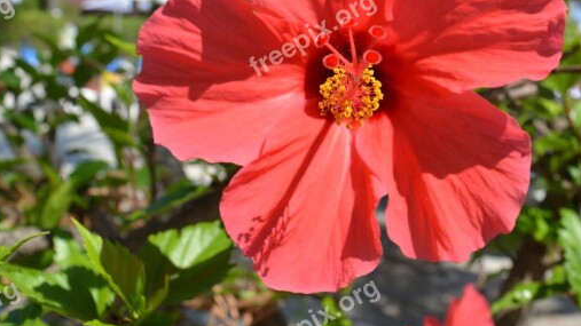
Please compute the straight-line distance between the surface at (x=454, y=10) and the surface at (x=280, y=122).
60 mm
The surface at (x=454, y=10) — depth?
239 mm
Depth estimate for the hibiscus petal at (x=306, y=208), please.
241 mm
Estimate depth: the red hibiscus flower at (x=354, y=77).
248 mm
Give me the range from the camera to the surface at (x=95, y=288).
266 mm
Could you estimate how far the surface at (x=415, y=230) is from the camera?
240 mm
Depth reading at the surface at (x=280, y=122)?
246 mm
